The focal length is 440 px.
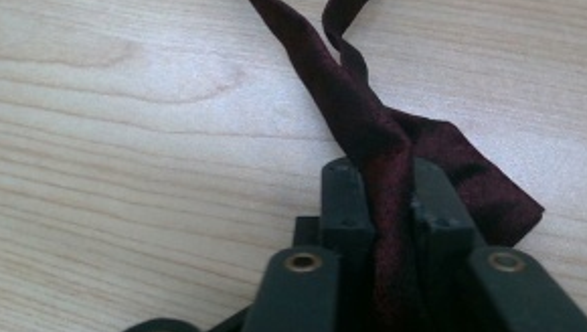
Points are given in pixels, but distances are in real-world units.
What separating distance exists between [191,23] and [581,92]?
110mm

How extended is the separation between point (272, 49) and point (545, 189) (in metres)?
0.08

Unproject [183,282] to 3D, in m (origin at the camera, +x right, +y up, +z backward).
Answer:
(-0.030, -0.032, -0.123)

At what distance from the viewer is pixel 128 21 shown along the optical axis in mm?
134

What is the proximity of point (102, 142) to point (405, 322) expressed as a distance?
0.10 metres

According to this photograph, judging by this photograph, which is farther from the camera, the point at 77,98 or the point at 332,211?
the point at 77,98

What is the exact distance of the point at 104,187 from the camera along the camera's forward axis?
0.427 feet

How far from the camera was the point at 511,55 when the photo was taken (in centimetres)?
11.4

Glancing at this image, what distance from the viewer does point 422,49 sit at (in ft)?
0.39

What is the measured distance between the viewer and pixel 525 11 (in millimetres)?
115

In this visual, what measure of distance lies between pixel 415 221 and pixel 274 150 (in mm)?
54

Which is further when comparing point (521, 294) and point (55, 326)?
point (55, 326)

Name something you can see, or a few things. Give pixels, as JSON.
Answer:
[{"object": "dark red bow tie", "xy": [391, 146]}]

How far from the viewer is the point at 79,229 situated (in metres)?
0.13

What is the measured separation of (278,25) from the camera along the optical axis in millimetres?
124

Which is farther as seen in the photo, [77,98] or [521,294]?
[77,98]

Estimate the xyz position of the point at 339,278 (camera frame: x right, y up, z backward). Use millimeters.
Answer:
(7, -18, -68)

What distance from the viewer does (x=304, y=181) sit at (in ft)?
0.40
